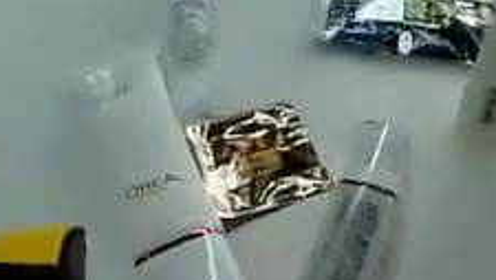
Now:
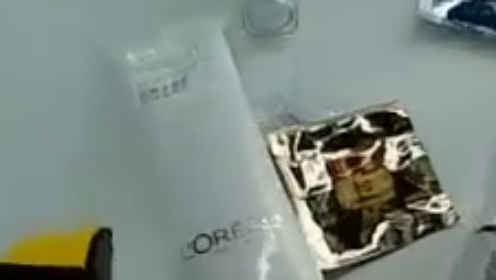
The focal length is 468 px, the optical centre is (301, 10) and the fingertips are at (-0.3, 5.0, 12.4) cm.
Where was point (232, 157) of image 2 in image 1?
[159, 146]
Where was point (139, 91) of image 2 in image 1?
[91, 98]
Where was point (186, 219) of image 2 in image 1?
[122, 183]
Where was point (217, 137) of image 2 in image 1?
[148, 133]
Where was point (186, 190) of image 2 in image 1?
[123, 165]
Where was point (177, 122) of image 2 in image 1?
[118, 121]
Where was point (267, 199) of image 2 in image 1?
[184, 172]
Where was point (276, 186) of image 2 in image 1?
[190, 162]
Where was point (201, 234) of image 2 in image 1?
[132, 186]
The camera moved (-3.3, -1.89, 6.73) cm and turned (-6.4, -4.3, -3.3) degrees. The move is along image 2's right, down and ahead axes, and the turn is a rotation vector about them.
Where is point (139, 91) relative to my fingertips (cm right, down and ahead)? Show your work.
Match in image 1: (91, 98)
Lens distortion: too large to triangulate
Depth by eye ≈ 19.8 cm
Right of the camera ≈ -7.2 cm
Down from the camera ≈ 3.6 cm
Offset = (right, down, depth) - fingertips = (-7.2, 3.6, 19.8) - (-0.3, 5.0, 12.4) = (-6.9, -1.4, 7.4) cm
Is that point where the fingertips would close? no
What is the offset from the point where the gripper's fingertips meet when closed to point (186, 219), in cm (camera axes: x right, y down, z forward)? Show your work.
Match in image 1: (122, 183)
Lens distortion: significant, but it mostly cancels in the depth
Corrected for the turn = (122, 183) rotated by (6.4, 4.3, 3.3) degrees = (159, 113)
Disparity in y = 113 - 219 = -106 px
Pixels from centre = 113 - 10 = 103 px
Depth = (focal length × move down - pixels from centre × move ahead) / disparity = (468 × (-1.89) - 103 × 6.73) / (-106) = (-884.52 - 693.19) / (-106) = -1577.71 / (-106) = 14.9 cm
Right of the camera ≈ -4.0 cm
Down from the camera ≈ 7.3 cm
Offset = (right, down, depth) - fingertips = (-4.0, 7.3, 14.9) - (-0.3, 5.0, 12.4) = (-3.7, 2.3, 2.5) cm
Is that point where the fingertips would close? no
